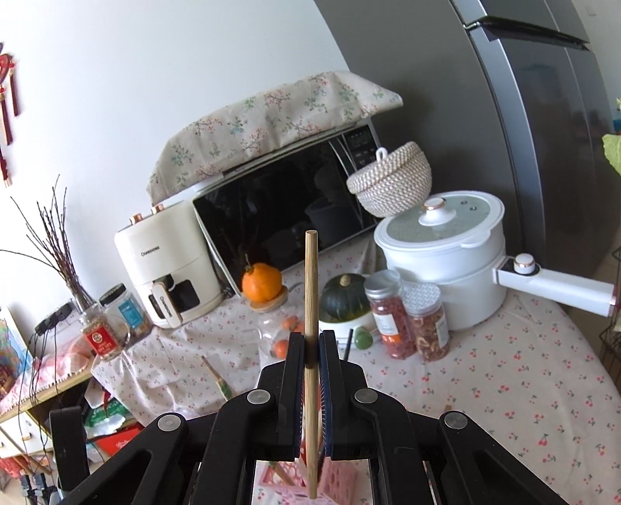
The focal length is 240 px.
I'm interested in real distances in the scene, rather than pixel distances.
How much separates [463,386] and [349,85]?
648 mm

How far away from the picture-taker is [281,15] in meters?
0.760

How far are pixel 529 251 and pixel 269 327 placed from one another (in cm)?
62.9

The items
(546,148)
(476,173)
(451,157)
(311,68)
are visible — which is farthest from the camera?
(311,68)

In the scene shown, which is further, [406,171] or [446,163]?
[446,163]

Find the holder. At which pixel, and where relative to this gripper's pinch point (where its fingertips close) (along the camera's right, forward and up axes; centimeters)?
[341, 479], offset (3.3, 13.3, -21.7)

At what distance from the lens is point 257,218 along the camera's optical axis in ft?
2.086

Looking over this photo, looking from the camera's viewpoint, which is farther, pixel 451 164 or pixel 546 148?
pixel 451 164

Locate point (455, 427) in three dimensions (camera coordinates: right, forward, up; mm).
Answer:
(38, 60, -44)

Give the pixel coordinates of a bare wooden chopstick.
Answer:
(310, 287)

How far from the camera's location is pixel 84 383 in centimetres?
73.7

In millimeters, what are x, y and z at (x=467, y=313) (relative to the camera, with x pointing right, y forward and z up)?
(257, 421, -86)

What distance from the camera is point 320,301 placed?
1.865 feet

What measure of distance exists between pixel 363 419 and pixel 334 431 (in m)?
0.010

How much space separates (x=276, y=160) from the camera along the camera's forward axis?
0.607 meters

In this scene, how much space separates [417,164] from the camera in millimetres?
493

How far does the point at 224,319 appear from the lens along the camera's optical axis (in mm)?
717

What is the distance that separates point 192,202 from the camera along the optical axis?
0.581 m

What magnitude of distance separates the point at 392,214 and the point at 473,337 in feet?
0.909
